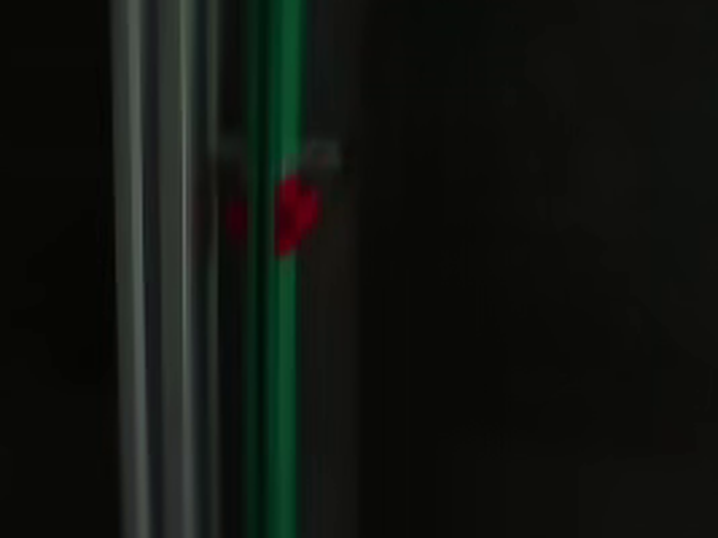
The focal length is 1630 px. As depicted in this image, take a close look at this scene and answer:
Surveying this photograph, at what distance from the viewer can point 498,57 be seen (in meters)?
1.55

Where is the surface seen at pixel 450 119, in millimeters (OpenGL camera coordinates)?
(88, 144, -1575)

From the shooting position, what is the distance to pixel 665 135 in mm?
1553

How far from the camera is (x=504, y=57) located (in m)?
1.55

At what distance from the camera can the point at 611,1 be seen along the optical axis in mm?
1515

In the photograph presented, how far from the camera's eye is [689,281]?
1.60 meters

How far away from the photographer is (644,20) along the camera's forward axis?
151.7 centimetres

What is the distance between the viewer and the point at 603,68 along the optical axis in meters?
1.54

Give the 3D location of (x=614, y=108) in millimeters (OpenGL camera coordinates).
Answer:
(242, 152, -1552)

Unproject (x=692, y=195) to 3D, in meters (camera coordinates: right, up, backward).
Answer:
(0.318, 0.071, -1.569)

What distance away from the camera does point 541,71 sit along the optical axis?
1547 millimetres

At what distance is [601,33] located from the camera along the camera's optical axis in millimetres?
1527
